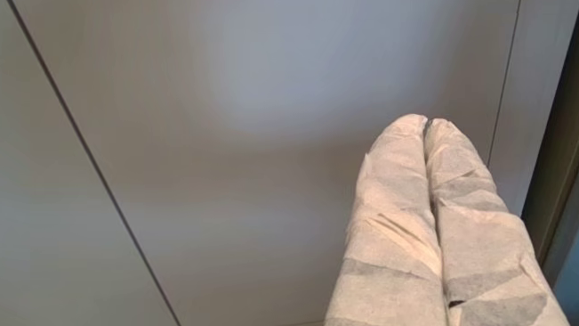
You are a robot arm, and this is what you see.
Based on this photo, what's the distance between point (461,111) and point (192,274) (millimeters)?
Answer: 428 millimetres
Which object, point (192,274) or point (461,111), has more distance to the camera?
Answer: Point (192,274)
Identify whichever of point (349,0) and point (309,220) lies farther from the camera.
Answer: Point (309,220)
Give me the range from the camera to point (253,117). Report lengths in millimeters.
Answer: 627 millimetres
How far into the scene is point (89,173), counting from the camera (millimeters)?
Answer: 660 millimetres
Is point (566,216) more than 500 millimetres from where the picture was taken?
Answer: Yes
